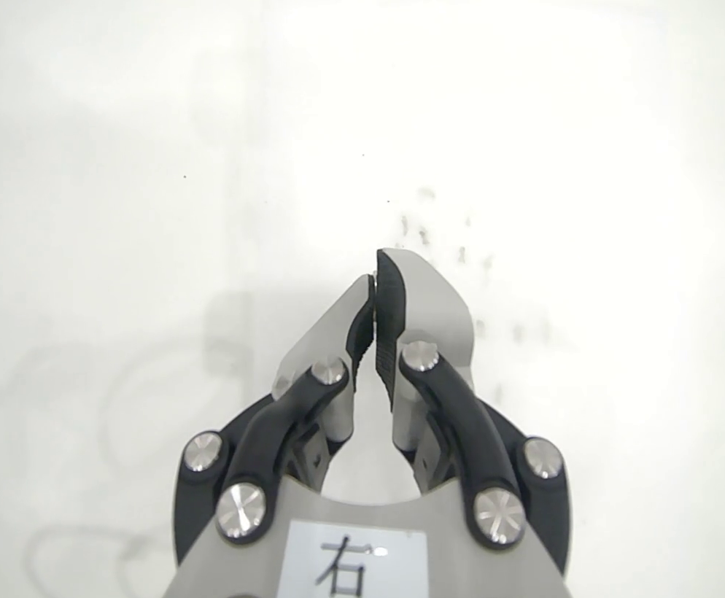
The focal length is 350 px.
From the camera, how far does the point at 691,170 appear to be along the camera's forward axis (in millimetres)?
152

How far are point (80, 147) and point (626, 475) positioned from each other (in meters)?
0.286

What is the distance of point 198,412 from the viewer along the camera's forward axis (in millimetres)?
150

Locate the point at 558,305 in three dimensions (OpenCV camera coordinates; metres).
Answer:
(0.085, 0.002, 0.150)

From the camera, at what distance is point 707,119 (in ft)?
0.499

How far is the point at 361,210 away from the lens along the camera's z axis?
14.9cm

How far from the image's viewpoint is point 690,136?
152 mm

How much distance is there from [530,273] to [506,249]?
0.047ft

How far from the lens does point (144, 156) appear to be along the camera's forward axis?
150 mm

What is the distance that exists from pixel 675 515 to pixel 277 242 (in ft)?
0.699

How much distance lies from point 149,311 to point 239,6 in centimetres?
14.8

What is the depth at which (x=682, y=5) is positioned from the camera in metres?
0.152

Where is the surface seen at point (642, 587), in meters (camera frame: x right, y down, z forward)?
(0.125, 0.129, 0.151)

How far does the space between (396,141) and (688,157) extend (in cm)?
13.7

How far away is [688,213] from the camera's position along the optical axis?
0.497ft

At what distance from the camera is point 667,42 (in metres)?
0.152

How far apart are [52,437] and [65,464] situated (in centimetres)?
1.4

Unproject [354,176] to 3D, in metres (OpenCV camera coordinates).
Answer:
(-0.002, -0.054, 0.149)
